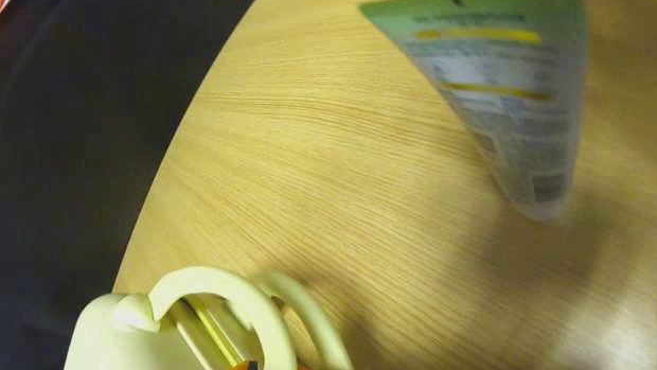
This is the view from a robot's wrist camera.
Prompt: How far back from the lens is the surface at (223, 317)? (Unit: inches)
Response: approx. 8.2 inches

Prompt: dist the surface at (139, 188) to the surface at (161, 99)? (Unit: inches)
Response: approx. 8.1 inches

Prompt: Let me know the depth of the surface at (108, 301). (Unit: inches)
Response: approx. 8.1 inches

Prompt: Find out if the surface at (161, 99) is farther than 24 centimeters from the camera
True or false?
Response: true

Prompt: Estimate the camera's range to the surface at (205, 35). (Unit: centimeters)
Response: approx. 60.3 centimeters

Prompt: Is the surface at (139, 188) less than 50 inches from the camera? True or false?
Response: true

